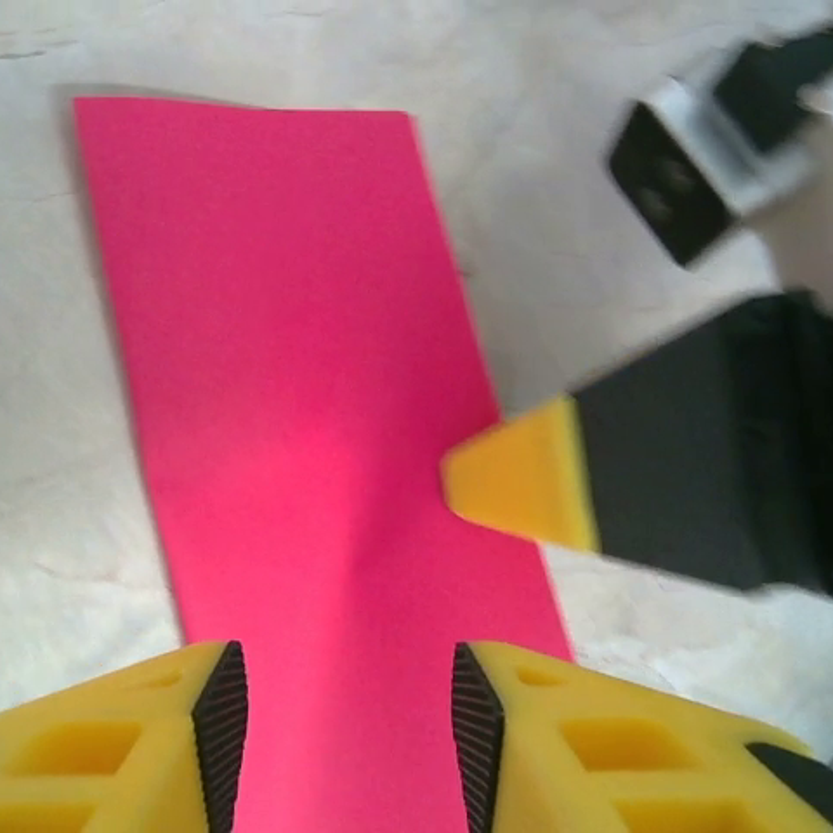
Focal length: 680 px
Along the line the hand is pointing, how far ahead of the fingertips does the pink paper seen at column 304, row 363 lie? Round it. Reply in plain English.
I'd say 4 inches.
In this wrist-cam shot, is the pink paper on the left or the right side of the fingers? Reply in plain English.
That's left.
